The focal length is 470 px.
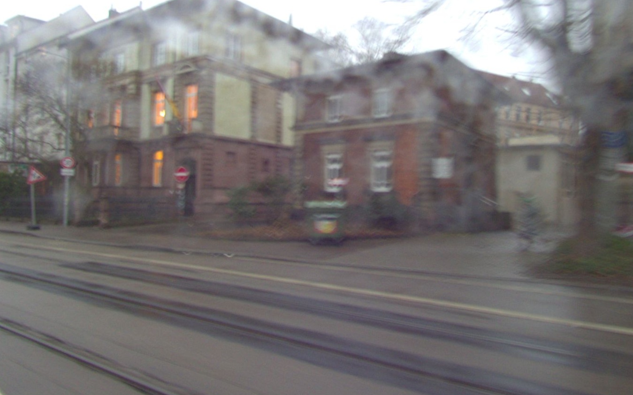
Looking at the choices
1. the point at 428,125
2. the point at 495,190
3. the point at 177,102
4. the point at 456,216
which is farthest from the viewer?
the point at 177,102

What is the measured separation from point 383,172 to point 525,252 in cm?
901

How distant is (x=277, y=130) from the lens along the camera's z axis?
31.7 metres

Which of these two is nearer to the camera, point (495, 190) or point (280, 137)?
point (495, 190)

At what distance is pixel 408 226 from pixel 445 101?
6.26m

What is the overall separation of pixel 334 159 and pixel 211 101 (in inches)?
357

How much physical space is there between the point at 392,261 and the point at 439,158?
8379 mm

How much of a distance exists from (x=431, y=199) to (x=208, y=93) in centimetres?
1465

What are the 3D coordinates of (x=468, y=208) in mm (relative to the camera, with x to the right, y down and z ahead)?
(6091, 440, 18866)

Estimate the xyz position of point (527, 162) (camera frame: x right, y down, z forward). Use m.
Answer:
(14.32, -2.33, 31.73)

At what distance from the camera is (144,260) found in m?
11.7

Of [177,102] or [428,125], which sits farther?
[177,102]

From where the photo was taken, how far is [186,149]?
90.8 feet

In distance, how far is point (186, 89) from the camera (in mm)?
28318

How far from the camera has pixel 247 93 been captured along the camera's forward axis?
1168 inches

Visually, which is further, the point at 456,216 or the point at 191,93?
the point at 191,93

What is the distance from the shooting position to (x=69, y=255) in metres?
12.5

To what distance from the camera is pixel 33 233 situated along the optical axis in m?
21.8

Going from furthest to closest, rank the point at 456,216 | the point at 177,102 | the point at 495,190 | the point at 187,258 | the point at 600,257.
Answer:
the point at 177,102
the point at 495,190
the point at 456,216
the point at 187,258
the point at 600,257

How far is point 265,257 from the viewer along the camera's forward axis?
43.3 feet

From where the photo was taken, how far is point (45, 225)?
2587 centimetres

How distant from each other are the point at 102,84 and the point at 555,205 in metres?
29.5

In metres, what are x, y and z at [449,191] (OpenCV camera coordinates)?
(5.95, -0.28, 20.96)
